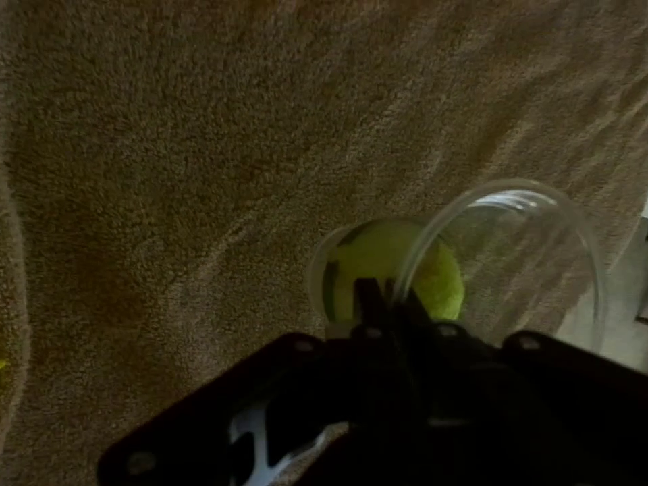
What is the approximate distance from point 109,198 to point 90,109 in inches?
1.91

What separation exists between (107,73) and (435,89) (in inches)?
9.22

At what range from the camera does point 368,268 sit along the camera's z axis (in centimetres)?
17.6

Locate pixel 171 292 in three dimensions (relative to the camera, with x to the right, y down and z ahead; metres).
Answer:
(-0.099, 0.032, 0.314)

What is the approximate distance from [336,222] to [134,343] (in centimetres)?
16.4

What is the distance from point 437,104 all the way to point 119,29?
0.765 feet

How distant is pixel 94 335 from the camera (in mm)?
296

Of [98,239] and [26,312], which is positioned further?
[98,239]

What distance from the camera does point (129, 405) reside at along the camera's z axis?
0.33 meters

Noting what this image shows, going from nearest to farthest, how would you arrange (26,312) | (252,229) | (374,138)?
(26,312) < (252,229) < (374,138)

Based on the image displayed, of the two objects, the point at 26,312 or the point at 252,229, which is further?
the point at 252,229

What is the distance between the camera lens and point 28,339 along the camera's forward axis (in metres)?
0.26

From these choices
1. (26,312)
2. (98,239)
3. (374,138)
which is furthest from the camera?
(374,138)

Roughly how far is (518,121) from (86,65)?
1.138ft

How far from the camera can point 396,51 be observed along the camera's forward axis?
0.35 m

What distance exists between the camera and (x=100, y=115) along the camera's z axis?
260 mm

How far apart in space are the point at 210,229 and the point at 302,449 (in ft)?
0.71

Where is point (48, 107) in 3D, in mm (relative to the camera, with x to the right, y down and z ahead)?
(-140, -69, 246)

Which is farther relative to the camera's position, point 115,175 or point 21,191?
point 115,175

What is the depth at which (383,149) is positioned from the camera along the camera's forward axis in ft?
1.22

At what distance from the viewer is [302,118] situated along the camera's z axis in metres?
0.33

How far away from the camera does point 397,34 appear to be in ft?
1.13

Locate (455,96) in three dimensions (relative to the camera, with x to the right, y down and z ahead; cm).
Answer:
(10.1, -11.4, 39.2)
